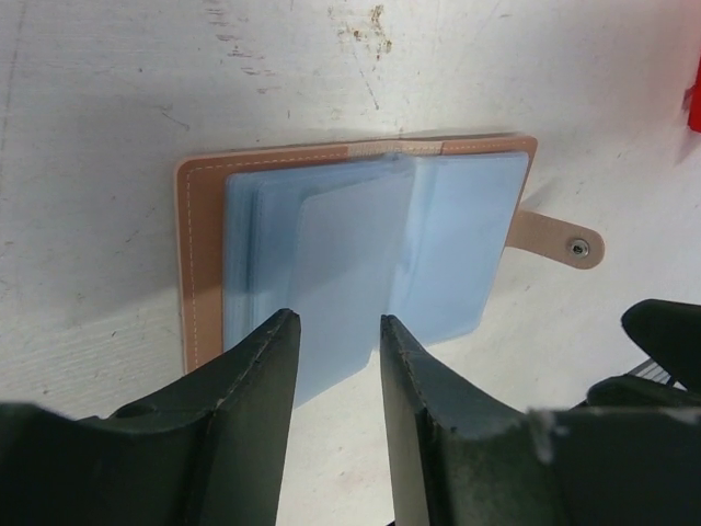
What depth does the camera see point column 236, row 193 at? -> 0.145 metres from the camera.
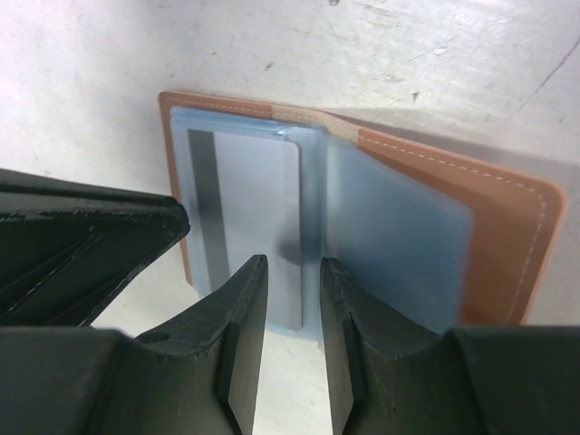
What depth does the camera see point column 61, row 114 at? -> 0.234 metres from the camera.
